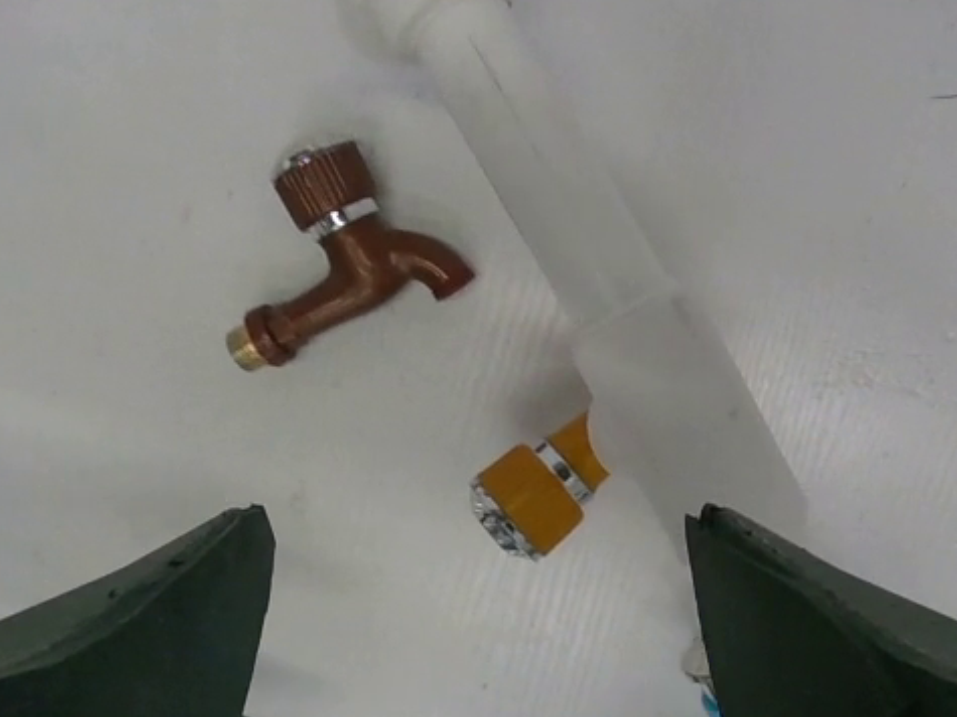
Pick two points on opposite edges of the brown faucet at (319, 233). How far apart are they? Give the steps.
True size ~ 6.6 cm
Edge pixels: (289, 159), (354, 317)
Apparent size = sqrt((354 - 289)**2 + (317 - 159)**2) = 171 px
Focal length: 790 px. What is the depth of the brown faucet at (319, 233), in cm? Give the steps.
Distance from the camera = focal length * true size / apparent size = 790 * 6.6 / 171 = 30.5 cm
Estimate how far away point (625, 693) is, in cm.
34.3
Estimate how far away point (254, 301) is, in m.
0.350
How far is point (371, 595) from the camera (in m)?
0.358
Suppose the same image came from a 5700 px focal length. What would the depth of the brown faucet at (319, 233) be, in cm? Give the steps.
Distance from the camera = focal length * true size / apparent size = 5700 * 6.6 / 171 = 220.0 cm
